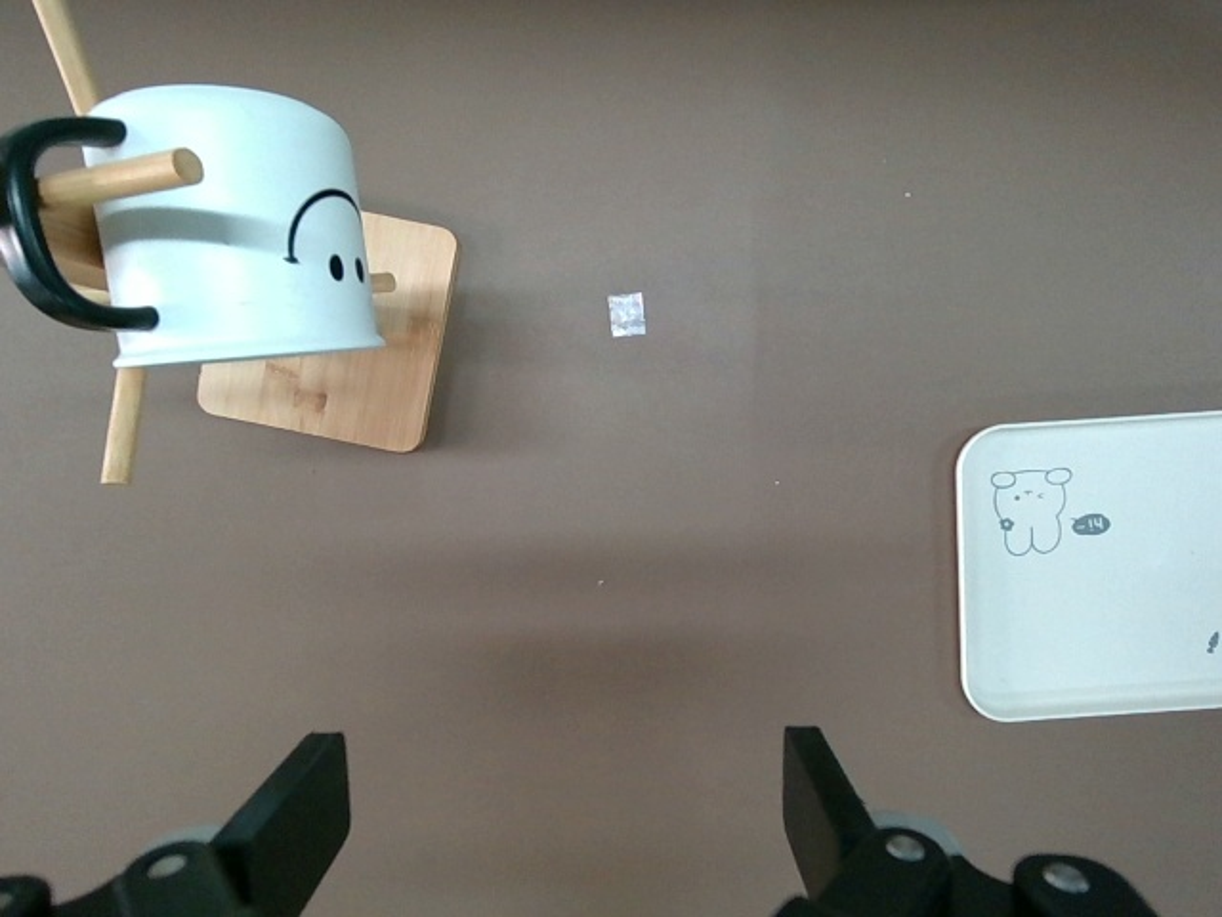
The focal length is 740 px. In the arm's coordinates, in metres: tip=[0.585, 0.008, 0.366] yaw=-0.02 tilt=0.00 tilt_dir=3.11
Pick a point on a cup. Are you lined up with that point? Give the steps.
Cup: at (231, 237)
Going straight down, the gripper lands at: (606, 507)
Gap right in the picture ≈ -0.113 m
Gap up in the picture ≈ 0.132 m
Picture right, in the arm's axes = (cos(yaw), sin(yaw)) = (cos(-0.02), sin(-0.02)) = (1.000, -0.020)
Picture up, in the arm's axes = (-sin(yaw), cos(yaw)) = (0.020, 1.000)
Move = gap right × picture right + gap up × picture up = -0.113 × (1.000, -0.020) + 0.132 × (0.020, 1.000) = (-0.110, 0.134) m
New position = tip + move = (0.585, 0.008) + (-0.110, 0.134) = (0.475, 0.142) m
Length of the move = √((-0.110)² + 0.134²) = 0.173 m
Lined up (within 0.02 m)? 0.173 ≥ 0.02, so no
